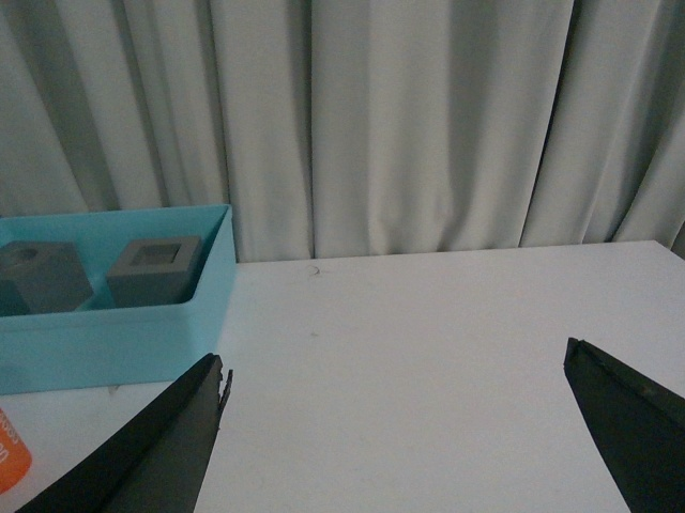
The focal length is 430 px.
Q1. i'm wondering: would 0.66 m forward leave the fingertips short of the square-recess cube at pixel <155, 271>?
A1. no

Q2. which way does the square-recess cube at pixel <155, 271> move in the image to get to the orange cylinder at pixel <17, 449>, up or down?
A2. down

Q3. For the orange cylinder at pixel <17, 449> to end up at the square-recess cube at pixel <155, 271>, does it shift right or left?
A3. right

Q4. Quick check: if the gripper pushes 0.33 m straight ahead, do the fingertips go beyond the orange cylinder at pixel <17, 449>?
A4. yes

